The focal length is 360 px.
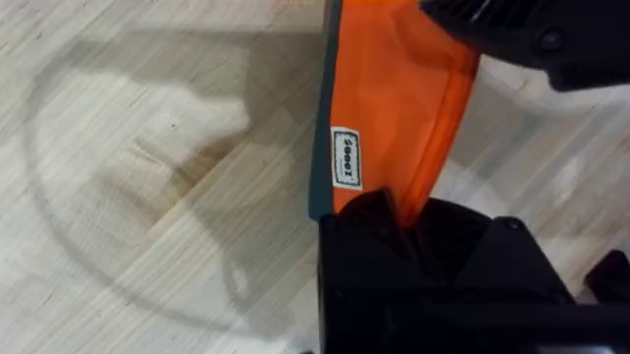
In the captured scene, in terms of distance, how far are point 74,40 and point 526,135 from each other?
333 millimetres

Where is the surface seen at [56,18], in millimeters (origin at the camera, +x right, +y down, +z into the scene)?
(-145, -92, 203)

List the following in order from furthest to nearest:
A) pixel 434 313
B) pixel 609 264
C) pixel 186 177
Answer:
1. pixel 609 264
2. pixel 186 177
3. pixel 434 313

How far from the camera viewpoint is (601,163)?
0.326m

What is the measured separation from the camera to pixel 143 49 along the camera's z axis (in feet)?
0.712

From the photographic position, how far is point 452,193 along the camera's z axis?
28.9cm

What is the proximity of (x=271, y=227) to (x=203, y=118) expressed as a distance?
0.285 ft

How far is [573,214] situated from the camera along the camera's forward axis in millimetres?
326

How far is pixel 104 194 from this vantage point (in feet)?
0.729

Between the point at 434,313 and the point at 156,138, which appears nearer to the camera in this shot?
the point at 434,313

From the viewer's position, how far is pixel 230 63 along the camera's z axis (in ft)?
0.757

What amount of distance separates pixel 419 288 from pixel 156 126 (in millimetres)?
183

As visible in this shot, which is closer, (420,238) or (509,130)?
(420,238)

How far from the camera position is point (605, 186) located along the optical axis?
0.332 metres

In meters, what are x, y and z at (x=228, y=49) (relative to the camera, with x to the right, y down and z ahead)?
(-0.053, -0.084, 0.229)

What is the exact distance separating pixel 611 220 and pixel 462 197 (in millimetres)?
171

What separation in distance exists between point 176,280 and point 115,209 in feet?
0.199

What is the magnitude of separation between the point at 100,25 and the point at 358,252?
0.197 metres

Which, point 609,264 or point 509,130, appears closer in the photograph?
point 509,130

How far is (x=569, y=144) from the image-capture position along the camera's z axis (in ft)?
1.028

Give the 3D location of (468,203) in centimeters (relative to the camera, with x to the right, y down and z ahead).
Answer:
(12.8, 1.8, 29.4)

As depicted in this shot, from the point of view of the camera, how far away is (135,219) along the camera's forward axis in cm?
22.9

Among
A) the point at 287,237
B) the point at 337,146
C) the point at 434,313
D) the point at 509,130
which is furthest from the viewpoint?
the point at 509,130
